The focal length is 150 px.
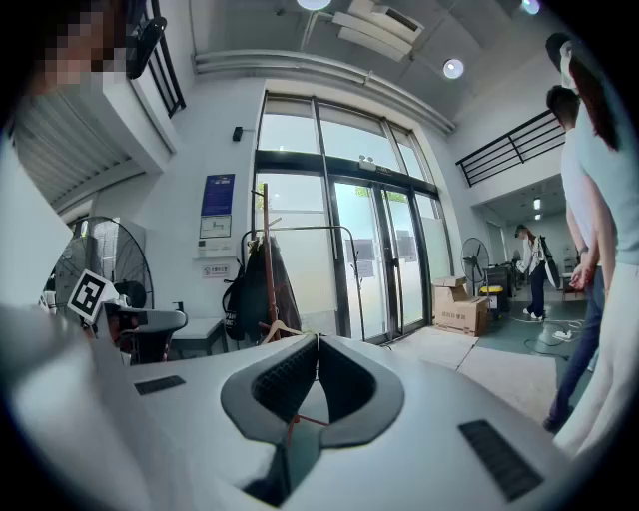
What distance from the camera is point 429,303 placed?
214.3 cm

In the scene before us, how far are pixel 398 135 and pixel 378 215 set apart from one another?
2709 millimetres

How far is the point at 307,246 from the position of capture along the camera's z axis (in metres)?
1.803

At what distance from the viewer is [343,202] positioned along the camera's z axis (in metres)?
2.001

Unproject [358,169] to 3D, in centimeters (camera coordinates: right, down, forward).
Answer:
(60.1, -135.7, 205.1)

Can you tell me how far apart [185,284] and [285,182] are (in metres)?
1.645

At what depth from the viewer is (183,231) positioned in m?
1.126

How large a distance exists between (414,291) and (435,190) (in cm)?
228.5

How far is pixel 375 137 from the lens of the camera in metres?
2.612

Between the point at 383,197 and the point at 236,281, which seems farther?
the point at 383,197

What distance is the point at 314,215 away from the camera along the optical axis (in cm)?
188.3

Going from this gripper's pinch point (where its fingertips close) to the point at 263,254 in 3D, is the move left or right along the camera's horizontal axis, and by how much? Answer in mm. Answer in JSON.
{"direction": "left", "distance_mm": 392}

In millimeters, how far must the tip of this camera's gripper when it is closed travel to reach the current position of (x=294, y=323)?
1011

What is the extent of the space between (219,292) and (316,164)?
1929 mm

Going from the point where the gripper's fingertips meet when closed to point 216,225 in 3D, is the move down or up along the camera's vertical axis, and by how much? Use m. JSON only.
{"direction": "up", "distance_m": 0.363}

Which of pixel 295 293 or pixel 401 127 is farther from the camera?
pixel 401 127

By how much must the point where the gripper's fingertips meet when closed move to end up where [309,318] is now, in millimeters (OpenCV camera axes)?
(-113, 654, 1594)

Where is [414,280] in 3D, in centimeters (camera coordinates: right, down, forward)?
(154.5, 36.0, 219.2)

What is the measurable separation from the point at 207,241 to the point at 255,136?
1394mm

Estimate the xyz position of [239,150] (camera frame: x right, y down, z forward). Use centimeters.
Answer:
(-89.2, -121.0, 135.2)

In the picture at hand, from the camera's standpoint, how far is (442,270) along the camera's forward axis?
243.8 cm

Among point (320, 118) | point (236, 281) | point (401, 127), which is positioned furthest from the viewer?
point (401, 127)

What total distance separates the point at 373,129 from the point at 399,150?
0.829m

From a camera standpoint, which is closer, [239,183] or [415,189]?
[239,183]

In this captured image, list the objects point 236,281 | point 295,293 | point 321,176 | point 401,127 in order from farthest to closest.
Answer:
point 401,127, point 321,176, point 295,293, point 236,281

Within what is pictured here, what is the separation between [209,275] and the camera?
118.4cm

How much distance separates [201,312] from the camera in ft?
3.661
